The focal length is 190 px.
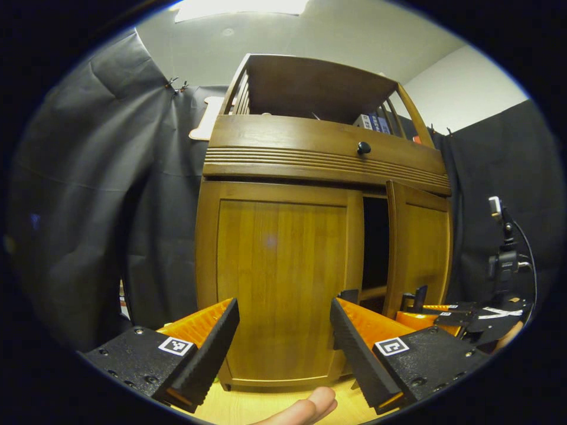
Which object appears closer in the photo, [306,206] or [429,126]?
[306,206]

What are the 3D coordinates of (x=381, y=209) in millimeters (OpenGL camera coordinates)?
(183, 6, -321)

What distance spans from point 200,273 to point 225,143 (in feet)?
0.787

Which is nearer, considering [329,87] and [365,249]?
[365,249]

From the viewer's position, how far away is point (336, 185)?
30.4cm

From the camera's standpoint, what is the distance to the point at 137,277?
46.7 centimetres

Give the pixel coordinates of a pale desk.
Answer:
[274,408]

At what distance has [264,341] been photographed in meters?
0.244

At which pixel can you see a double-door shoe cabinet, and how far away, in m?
[322, 236], 0.284 m

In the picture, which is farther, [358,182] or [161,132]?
[161,132]

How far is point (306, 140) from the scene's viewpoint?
1.006ft

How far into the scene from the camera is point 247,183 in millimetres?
281

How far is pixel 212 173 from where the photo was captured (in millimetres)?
274

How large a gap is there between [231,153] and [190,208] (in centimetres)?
42.7

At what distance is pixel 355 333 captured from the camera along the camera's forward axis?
0.277 feet

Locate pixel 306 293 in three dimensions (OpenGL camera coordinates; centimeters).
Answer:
(3.6, -14.2, -26.6)

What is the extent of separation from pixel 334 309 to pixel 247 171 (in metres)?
0.241

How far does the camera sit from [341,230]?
289 millimetres

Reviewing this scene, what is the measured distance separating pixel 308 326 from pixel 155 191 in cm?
67.1
